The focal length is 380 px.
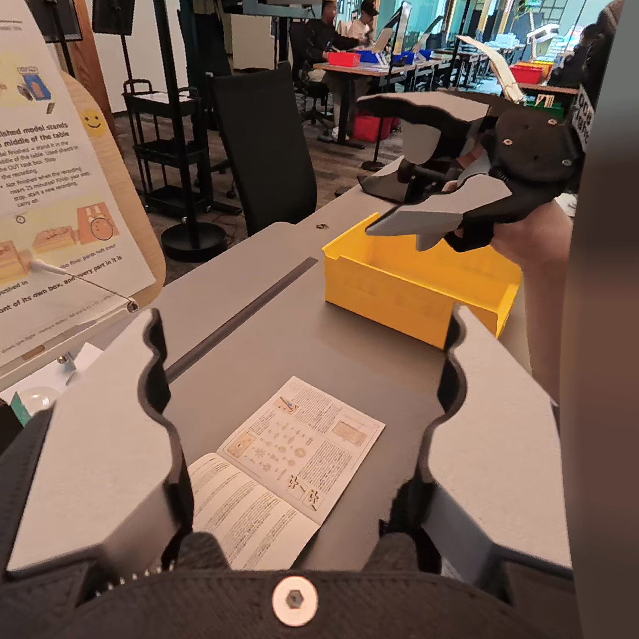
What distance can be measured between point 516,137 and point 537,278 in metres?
0.12

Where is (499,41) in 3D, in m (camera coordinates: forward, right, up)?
(5.250, 2.347, 3.629)

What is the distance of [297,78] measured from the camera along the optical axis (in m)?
4.32

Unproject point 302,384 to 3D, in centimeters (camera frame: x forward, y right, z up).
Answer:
(51.8, -2.4, -8.9)

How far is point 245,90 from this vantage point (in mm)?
994

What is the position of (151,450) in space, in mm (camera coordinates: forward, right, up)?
(74, -34, -26)

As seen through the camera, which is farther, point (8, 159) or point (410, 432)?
point (410, 432)

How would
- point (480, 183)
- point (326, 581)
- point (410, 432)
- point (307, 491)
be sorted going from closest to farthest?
1. point (326, 581)
2. point (480, 183)
3. point (307, 491)
4. point (410, 432)

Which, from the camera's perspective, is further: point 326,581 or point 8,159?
point 8,159

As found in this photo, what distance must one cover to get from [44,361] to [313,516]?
0.950 ft

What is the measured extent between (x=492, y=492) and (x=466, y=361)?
3.9 centimetres

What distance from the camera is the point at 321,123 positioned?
5.03m

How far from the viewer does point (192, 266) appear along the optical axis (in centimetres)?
211.5

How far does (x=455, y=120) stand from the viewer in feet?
1.00

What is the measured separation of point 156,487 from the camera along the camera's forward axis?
6.7 centimetres

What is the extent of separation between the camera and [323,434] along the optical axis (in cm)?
45.4

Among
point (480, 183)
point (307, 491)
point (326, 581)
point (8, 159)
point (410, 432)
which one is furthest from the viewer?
point (410, 432)

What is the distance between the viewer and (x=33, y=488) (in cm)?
6.6

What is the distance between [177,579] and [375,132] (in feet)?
16.68

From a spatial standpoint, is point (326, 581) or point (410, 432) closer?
point (326, 581)

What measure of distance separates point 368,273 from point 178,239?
1.86 metres

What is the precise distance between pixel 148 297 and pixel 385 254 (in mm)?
503

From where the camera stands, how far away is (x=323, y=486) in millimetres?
399
